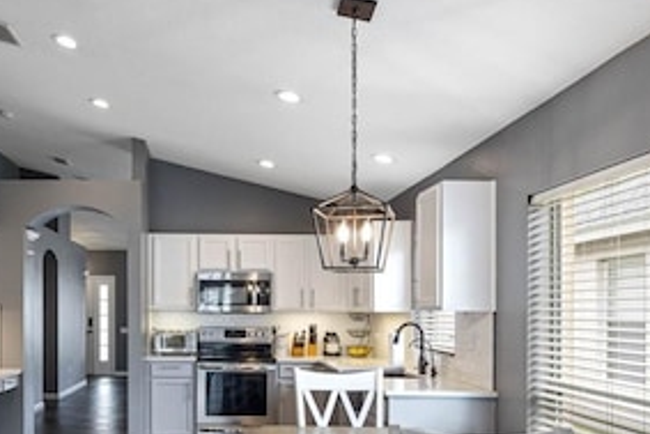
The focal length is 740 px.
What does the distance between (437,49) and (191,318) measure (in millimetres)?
4732

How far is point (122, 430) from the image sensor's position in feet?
25.5

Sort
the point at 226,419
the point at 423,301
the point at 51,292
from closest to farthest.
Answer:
the point at 423,301 < the point at 226,419 < the point at 51,292

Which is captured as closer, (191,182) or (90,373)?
(191,182)

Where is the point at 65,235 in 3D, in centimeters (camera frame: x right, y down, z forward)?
(-395, 27, 1086)

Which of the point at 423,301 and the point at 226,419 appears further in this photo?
the point at 226,419

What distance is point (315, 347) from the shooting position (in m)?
7.50

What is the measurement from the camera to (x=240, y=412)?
6760mm

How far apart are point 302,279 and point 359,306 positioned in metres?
0.63

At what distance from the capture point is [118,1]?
3.56 metres

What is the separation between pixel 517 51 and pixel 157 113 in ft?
9.87

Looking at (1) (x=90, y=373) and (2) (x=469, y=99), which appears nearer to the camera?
(2) (x=469, y=99)

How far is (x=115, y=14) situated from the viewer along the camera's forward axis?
3.74 m

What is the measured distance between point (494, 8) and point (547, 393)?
197 cm

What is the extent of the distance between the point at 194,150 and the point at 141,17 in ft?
10.1

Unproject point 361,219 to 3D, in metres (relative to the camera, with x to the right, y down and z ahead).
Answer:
(0.14, 0.02, 3.27)

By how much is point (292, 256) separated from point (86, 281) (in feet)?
23.2

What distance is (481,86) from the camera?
3927mm

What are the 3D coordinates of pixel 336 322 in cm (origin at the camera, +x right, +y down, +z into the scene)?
(9, 110, 771)

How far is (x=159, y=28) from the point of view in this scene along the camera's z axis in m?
3.85

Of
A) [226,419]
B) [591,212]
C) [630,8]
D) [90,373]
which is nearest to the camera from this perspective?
[630,8]

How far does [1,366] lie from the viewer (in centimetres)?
619

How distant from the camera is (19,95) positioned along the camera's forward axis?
221 inches
